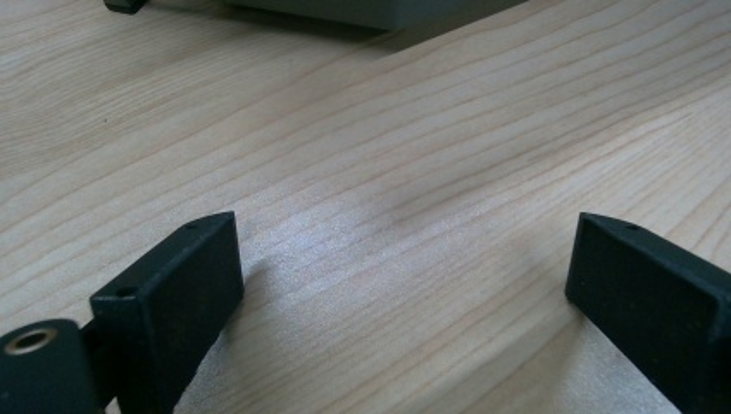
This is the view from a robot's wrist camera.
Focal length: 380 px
**Question:** Is point (361, 254) less than 4 cm from the camera?
**Answer:** No

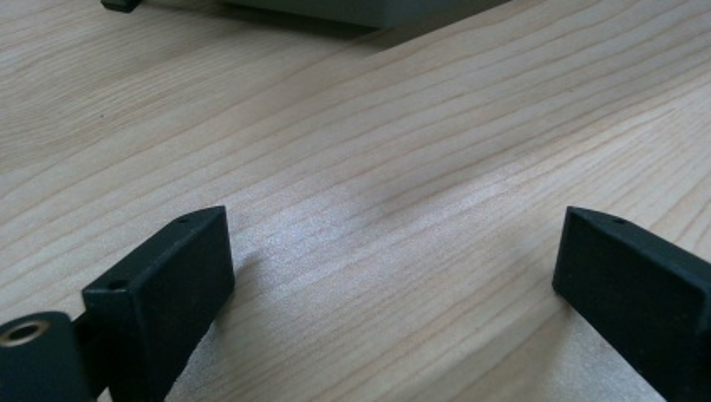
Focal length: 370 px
**Question:** Is point (524, 379) less than 10 cm from the camera?
**Answer:** Yes

